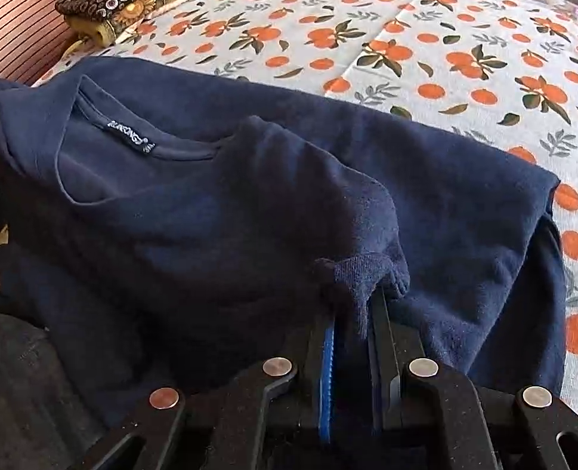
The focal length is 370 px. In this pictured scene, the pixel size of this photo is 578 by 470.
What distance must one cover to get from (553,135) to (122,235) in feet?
0.948

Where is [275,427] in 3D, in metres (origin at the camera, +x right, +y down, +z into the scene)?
(-0.004, 0.038, 0.067)

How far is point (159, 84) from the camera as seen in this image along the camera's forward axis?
269 mm

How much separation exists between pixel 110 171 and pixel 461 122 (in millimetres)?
243

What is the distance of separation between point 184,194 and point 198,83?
114 mm

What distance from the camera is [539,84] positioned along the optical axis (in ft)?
0.792

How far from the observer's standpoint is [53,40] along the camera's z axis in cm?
76.2

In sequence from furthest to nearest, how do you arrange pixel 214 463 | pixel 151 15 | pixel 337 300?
pixel 151 15
pixel 337 300
pixel 214 463

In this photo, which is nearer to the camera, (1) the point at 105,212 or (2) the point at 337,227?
(2) the point at 337,227

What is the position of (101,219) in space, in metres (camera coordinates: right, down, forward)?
(-0.110, -0.006, 0.194)

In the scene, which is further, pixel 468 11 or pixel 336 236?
pixel 468 11

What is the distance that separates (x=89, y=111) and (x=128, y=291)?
164 mm

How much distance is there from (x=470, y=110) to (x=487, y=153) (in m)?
0.087

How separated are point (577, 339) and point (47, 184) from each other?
32.7cm

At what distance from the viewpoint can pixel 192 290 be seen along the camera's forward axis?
16.8cm

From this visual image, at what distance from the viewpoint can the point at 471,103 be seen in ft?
0.784

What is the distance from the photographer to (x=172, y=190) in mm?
195

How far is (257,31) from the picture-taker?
355 millimetres

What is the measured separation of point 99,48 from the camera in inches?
16.87

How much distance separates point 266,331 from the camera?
0.144 m

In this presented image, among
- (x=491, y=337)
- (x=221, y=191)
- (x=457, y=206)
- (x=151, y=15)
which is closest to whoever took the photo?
(x=491, y=337)

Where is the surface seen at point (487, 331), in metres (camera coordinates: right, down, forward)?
(0.073, 0.038, 0.121)
